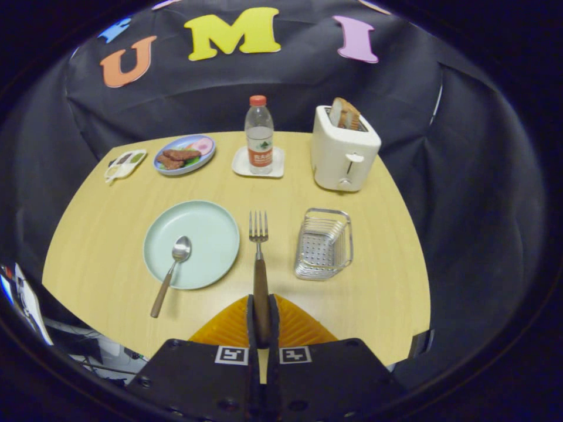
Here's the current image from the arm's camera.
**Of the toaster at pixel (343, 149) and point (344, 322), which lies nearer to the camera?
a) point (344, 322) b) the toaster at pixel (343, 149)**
a

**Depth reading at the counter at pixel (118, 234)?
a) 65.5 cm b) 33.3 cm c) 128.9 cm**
b

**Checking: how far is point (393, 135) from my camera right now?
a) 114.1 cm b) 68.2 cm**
b

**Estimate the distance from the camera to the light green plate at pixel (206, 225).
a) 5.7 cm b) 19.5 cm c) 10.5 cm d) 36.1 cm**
d

